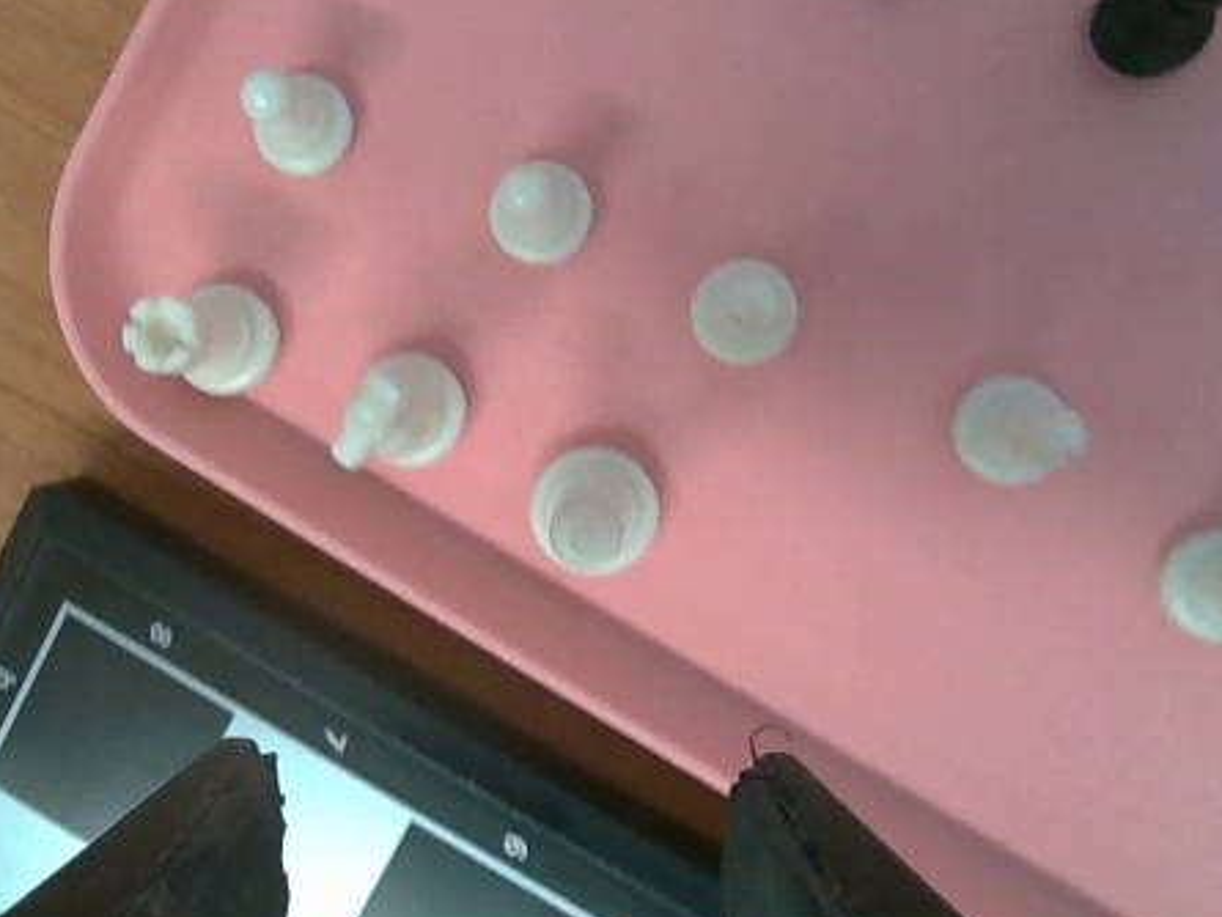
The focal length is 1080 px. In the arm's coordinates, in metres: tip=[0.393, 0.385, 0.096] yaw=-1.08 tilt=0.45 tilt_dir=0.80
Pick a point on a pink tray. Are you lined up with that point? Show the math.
Pink tray: pixel (1143, 800)
Going straight down, the gripper lands at: (583, 642)
Gap right in the image ≈ 0.084 m
Gap up in the image ≈ -0.023 m
Image right, in the arm's axes = (cos(yaw), sin(yaw)) = (cos(-1.08), sin(-1.08)) = (0.471, -0.882)
Image up, in the arm's axes = (-sin(yaw), cos(yaw)) = (0.882, 0.471)
Move = gap right * image right + gap up * image up = 0.084 * (0.471, -0.882) + (-0.023) * (0.882, 0.471) = (0.019, -0.085) m
Goal = tip + move = (0.393, 0.385) + (0.019, -0.085) = (0.412, 0.300) m
Length of the move = sqrt(0.019^2 + (-0.085)^2) = 0.087 m
Lined up (within 0.02 m)? 0.087 >= 0.02, so no
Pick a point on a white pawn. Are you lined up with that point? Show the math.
White pawn: pixel (300, 119)
Going straight down, the gripper lands at: (583, 642)
Gap right in the image ≈ -0.043 m
Gap up in the image ≈ 0.080 m
Image right, in the arm's axes = (cos(yaw), sin(yaw)) = (cos(-1.08), sin(-1.08)) = (0.471, -0.882)
Image up, in the arm's axes = (-sin(yaw), cos(yaw)) = (0.882, 0.471)
Move = gap right * image right + gap up * image up = -0.043 * (0.471, -0.882) + 0.080 * (0.882, 0.471) = (0.050, 0.076) m
Goal = tip + move = (0.393, 0.385) + (0.050, 0.076) = (0.443, 0.461) m
Length of the move = sqrt(0.050^2 + 0.076^2) = 0.091 m
Lined up (within 0.02 m)? 0.091 >= 0.02, so no
